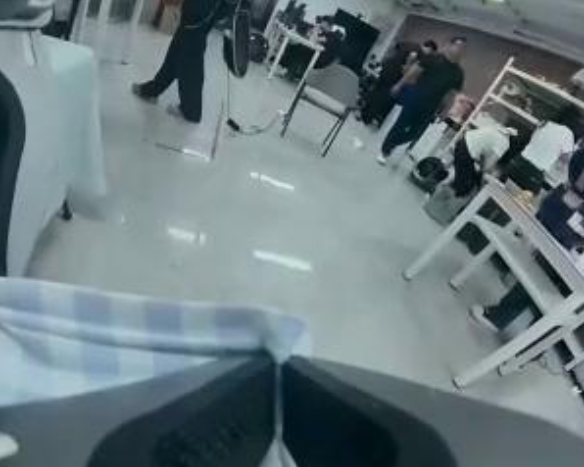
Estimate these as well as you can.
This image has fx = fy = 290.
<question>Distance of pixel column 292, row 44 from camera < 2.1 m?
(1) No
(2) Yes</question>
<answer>(1)</answer>
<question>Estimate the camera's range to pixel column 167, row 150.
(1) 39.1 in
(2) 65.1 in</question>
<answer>(2)</answer>
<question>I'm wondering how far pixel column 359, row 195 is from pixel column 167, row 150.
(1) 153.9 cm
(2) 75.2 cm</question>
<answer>(1)</answer>
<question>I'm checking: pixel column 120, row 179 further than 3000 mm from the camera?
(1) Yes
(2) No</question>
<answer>(2)</answer>
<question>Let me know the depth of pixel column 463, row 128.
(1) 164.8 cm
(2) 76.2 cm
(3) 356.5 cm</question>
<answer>(3)</answer>
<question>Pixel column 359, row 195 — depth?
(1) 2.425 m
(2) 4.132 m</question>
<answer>(1)</answer>
